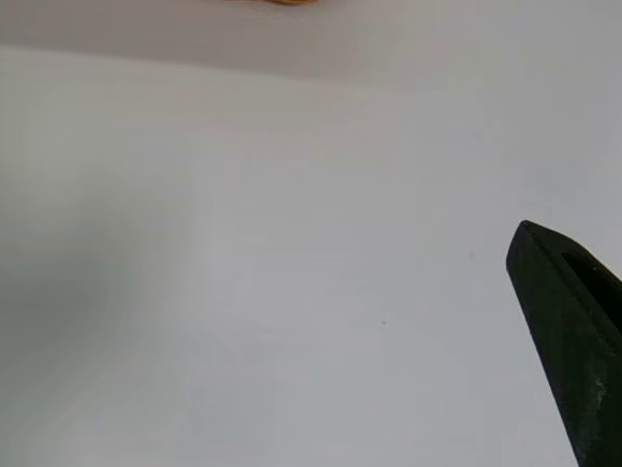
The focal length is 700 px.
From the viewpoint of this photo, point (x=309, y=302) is 32.6 centimeters away.
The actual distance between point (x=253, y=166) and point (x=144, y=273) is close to 7.5 centimeters.
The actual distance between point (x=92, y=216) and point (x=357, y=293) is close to 12.8 centimeters.
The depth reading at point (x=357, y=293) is 33.5 centimeters.
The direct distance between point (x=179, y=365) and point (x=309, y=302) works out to 6.8 centimeters.
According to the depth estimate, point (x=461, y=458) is 32.9 centimeters from the camera.
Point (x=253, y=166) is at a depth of 33.6 centimeters.
